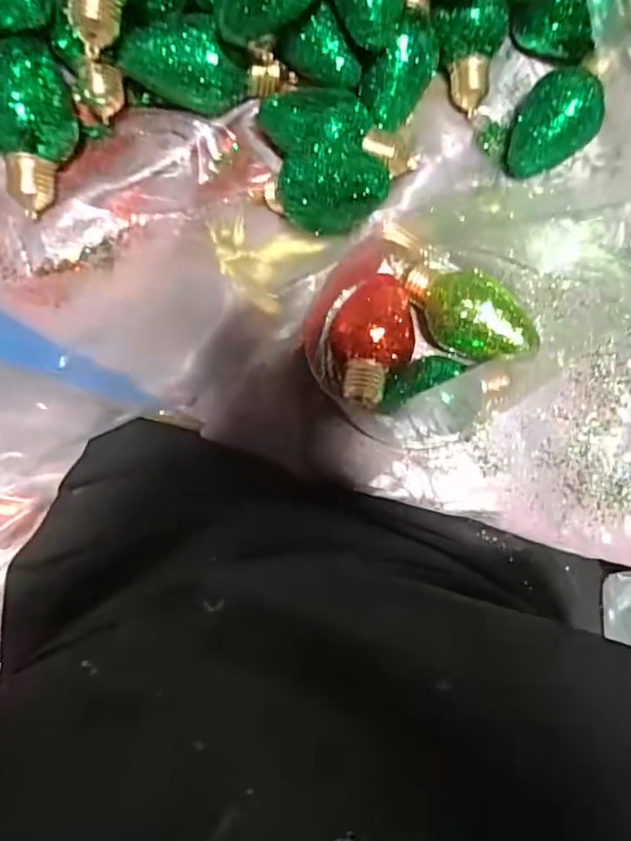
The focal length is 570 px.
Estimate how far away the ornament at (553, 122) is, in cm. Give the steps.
Edges: (598, 77), (504, 171)
True span ≈ 9.0 cm
Span in pixels = √((598 − 504)² + (171 − 77)²) = 133 px
Depth = focal length × true span ÷ span in pixels = 570 × 9.0 ÷ 133 = 38.6 cm
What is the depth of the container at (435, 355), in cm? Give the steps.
Edges: (344, 257), (481, 417)
True span ≈ 13.5 cm
Span in pixels = √((481 − 344)² + (417 − 257)²) = 211 px
Depth = focal length × true span ÷ span in pixels = 570 × 13.5 ÷ 211 = 36.5 cm
